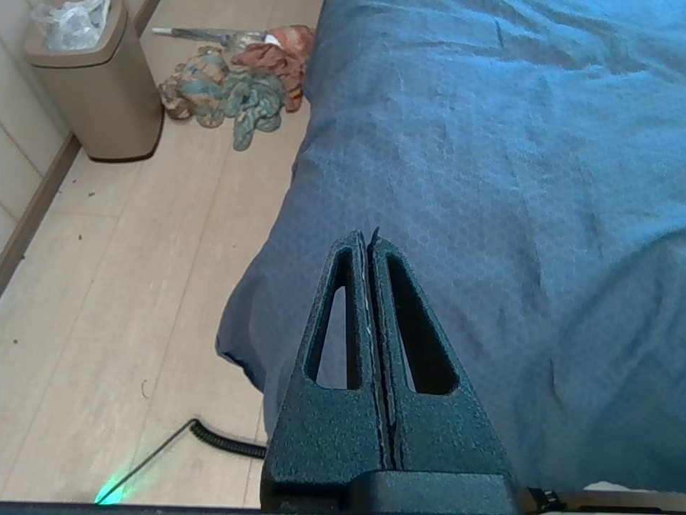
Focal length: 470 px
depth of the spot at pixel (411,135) 33.5 centimetres
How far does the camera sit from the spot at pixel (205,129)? 121.2 centimetres
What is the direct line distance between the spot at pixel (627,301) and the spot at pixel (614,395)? 8.5 centimetres
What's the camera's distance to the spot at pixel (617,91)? 35.5 centimetres
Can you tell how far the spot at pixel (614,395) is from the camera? 33.6 centimetres
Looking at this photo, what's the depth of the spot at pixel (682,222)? 30.2 centimetres
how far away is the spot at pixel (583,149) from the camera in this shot 32.5 centimetres
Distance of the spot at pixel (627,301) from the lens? 29.3 centimetres
